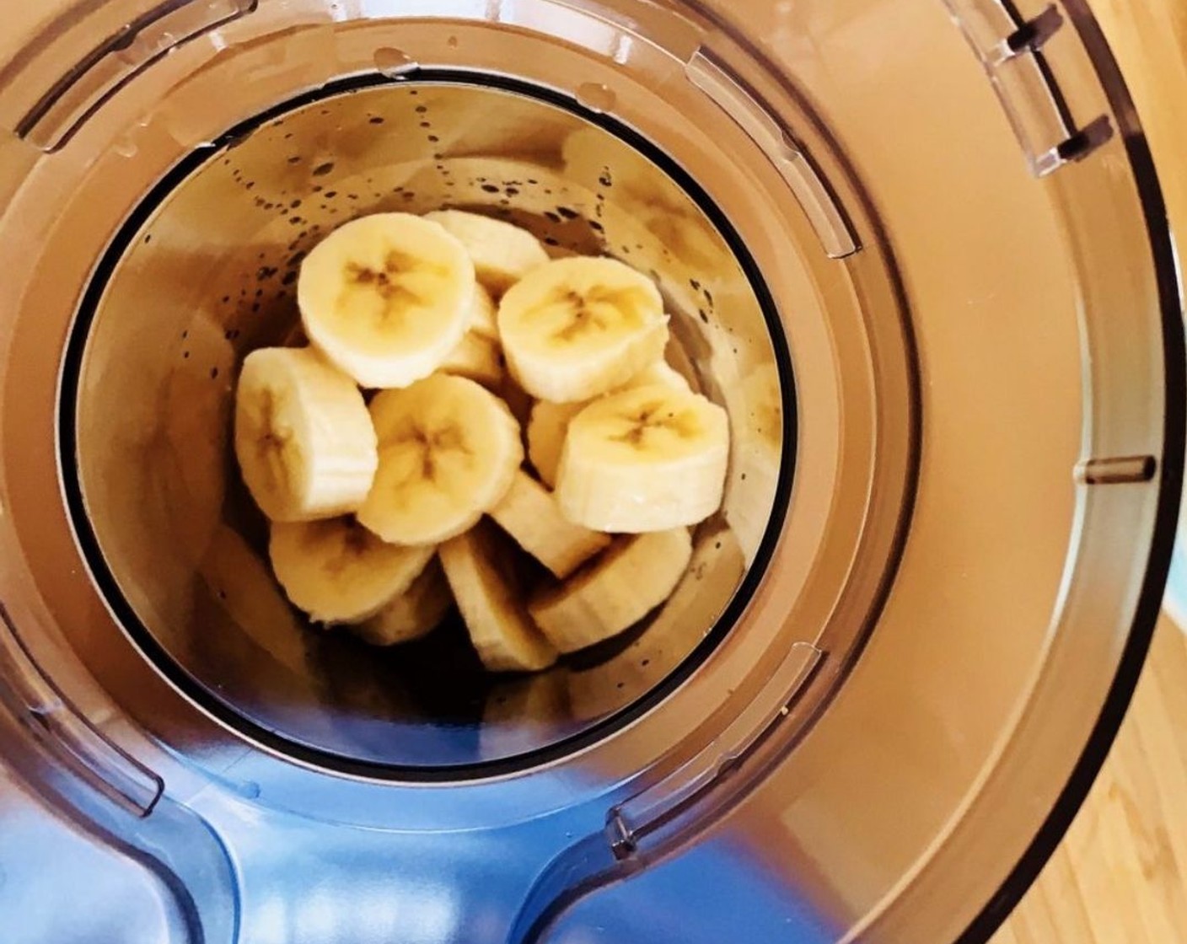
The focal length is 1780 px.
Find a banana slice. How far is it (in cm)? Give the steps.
Location: (302, 436)
Opposite edges: (272, 348), (329, 517)
Apparent size = √((329 − 272)² + (517 − 348)²) = 178 px
Actual size ≈ 2.9 cm
Distance = focal length × actual size / apparent size = 1780 × 2.9 / 178 = 29.0 cm
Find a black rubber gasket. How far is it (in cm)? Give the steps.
Location: (206, 693)
Opposite edges: (64, 479), (794, 395)
Apparent size = √((794 − 64)² + (479 − 395)²) = 735 px
Actual size ≈ 11.1 cm
Distance = focal length × actual size / apparent size = 1780 × 11.1 / 735 = 26.9 cm
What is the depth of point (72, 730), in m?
0.261
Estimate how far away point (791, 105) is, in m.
0.264
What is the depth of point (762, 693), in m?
0.263
